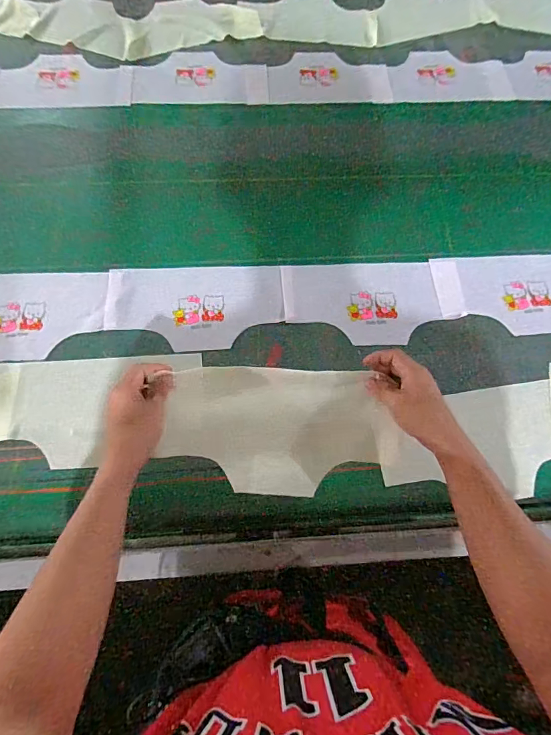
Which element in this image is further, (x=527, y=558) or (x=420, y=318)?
(x=420, y=318)

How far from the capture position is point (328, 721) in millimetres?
312

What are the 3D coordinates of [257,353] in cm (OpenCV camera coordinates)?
(-2.8, -2.3, 64.0)

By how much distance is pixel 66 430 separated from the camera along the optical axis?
1.935 feet

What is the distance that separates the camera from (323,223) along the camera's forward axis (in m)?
0.934

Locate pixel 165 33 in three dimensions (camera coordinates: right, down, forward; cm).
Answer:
(-24.6, -74.6, 89.9)

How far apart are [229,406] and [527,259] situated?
1.929ft

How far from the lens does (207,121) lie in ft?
2.824

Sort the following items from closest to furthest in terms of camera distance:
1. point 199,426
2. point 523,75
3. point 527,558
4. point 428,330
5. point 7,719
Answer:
point 7,719 < point 527,558 < point 199,426 < point 428,330 < point 523,75

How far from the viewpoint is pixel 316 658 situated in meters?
0.420

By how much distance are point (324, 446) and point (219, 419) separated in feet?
0.455

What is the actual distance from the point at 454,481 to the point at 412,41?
1004mm

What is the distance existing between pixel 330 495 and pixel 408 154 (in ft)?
2.305

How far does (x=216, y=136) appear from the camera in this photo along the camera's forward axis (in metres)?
0.875

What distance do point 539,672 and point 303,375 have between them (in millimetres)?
363

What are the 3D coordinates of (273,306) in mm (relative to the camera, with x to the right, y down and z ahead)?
(-3, -101, 672)

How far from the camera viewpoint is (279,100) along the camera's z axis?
85.8 cm

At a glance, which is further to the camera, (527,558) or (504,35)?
(504,35)

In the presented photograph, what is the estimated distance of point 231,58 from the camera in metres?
0.886

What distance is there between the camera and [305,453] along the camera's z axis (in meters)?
0.507

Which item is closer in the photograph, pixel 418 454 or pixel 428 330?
pixel 418 454

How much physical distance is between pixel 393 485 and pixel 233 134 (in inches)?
30.95

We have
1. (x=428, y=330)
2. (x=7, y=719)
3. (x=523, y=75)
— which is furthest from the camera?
(x=523, y=75)
